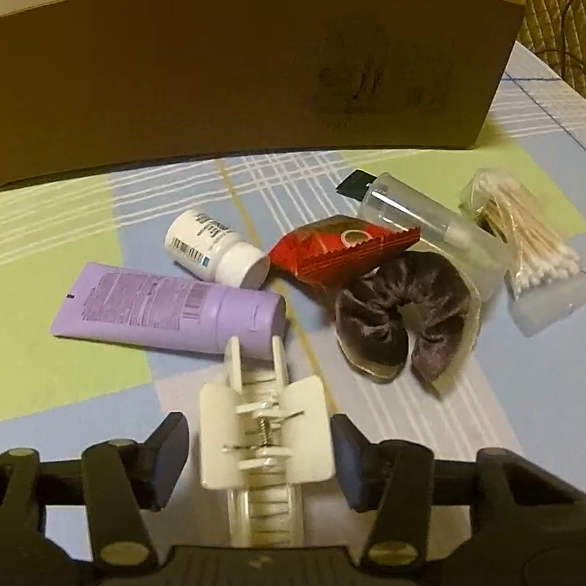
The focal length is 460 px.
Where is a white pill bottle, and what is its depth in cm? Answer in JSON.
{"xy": [213, 250], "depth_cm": 20.8}
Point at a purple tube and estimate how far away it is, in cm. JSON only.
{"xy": [170, 308], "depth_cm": 19.4}
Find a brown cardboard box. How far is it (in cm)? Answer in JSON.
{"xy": [219, 75], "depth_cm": 22.5}
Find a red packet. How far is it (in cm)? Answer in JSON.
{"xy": [343, 247], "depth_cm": 17.9}
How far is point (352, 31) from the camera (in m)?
0.206
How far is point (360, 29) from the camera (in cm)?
20.5
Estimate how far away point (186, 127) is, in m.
0.255
